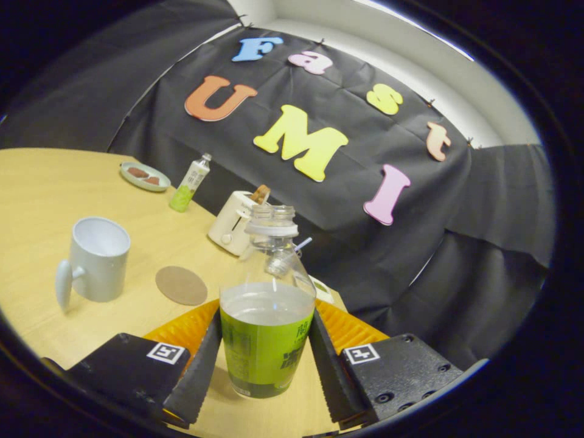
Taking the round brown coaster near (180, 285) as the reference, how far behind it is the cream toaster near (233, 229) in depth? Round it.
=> ~20 centimeters.
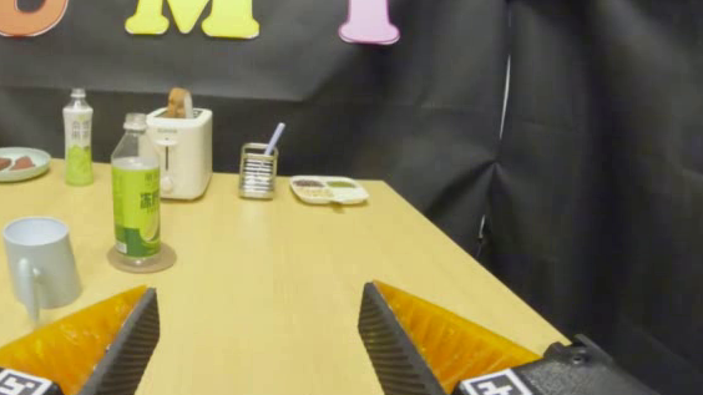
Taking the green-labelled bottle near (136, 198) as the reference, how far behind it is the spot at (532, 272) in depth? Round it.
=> ~59 centimeters.
